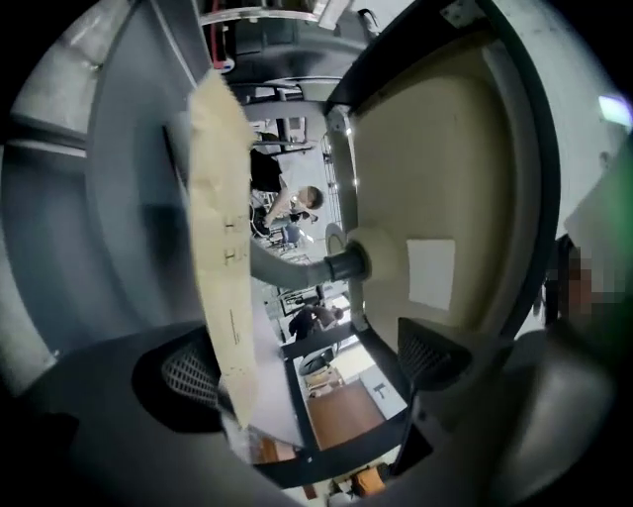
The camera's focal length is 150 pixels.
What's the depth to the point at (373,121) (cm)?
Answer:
The point at (373,121) sits about 15.1 centimetres away.
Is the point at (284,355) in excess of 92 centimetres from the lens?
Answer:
nope
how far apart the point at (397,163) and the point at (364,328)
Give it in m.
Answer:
Approximately 0.474 metres.
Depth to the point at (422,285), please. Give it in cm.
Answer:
15.9 centimetres or so.
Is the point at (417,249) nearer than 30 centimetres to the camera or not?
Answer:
yep
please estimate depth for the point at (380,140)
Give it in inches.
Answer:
It's 6.1 inches away.
